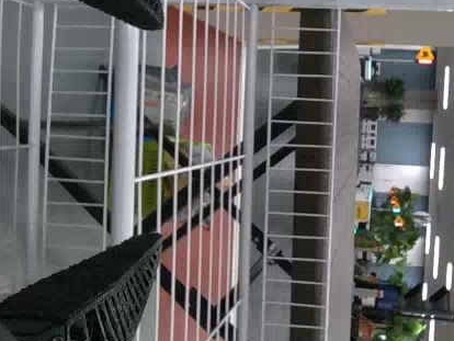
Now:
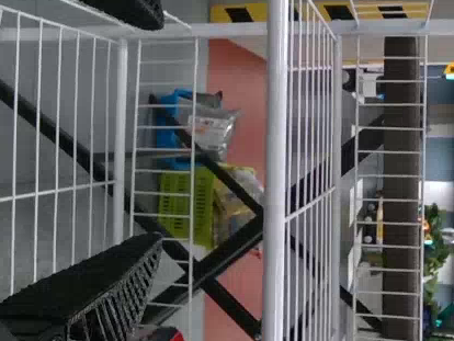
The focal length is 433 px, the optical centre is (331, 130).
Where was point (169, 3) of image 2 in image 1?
out of view
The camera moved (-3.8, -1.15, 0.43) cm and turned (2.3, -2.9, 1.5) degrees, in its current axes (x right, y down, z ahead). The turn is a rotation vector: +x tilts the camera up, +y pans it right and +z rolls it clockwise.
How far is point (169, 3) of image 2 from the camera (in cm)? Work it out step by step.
In image 1: out of view, so can't triangulate
Depth by eye ≈ 145.3 cm
